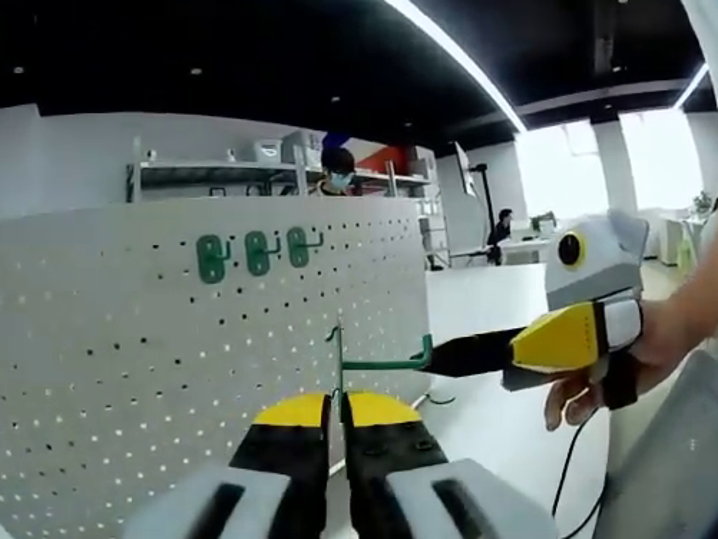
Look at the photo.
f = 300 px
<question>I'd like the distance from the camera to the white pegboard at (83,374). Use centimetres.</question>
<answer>15.8cm</answer>
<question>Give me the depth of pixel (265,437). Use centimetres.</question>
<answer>7.4cm</answer>
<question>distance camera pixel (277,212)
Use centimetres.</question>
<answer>31.1cm</answer>
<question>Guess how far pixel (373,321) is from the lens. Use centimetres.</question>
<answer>42.6cm</answer>
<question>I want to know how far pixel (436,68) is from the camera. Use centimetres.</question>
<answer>292.4cm</answer>
